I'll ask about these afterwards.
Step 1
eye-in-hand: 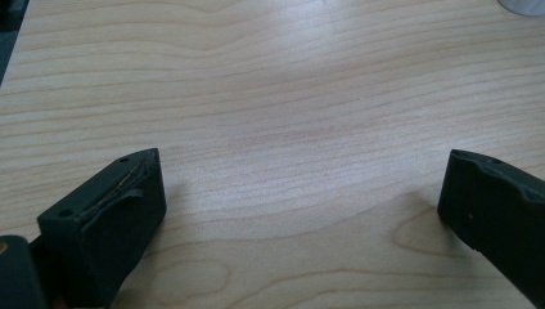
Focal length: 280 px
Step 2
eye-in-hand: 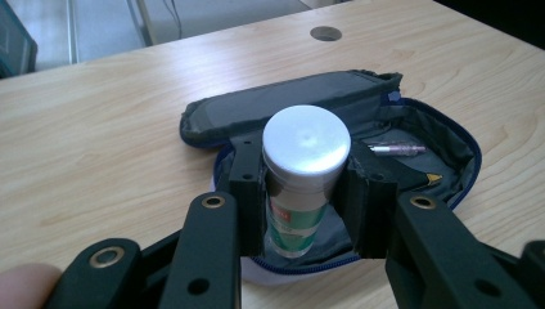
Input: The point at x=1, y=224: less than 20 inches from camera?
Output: Yep.
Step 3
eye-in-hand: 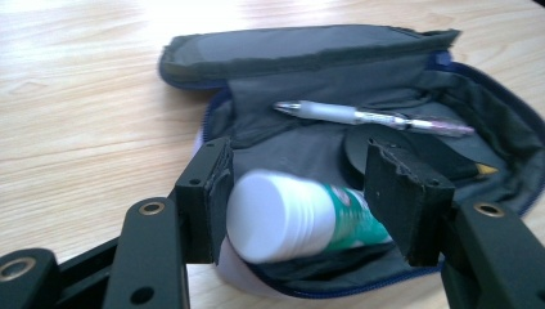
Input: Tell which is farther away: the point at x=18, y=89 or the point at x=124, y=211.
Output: The point at x=18, y=89.
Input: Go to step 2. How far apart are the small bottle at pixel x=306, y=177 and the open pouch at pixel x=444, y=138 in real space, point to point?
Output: 8.8 inches.
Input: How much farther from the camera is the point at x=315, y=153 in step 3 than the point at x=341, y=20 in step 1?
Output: 2.0 inches.
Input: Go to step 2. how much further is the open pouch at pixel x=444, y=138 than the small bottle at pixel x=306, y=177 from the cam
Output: 6.6 inches.
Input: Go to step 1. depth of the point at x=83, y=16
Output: 5.4 inches.
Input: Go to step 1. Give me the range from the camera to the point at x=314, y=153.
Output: 4.1 inches.
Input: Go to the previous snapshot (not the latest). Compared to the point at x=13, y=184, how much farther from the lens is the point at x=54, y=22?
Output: 61.2 inches.
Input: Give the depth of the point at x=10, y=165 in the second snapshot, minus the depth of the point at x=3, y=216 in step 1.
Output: 6.5 inches.
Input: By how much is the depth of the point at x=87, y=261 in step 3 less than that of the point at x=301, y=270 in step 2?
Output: 3.8 inches.
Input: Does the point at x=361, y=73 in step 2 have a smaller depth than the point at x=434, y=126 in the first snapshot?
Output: Nope.
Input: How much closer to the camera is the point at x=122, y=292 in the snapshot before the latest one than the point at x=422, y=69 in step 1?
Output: 2.7 inches.
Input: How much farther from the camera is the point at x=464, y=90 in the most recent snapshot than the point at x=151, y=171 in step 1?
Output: 5.4 inches.
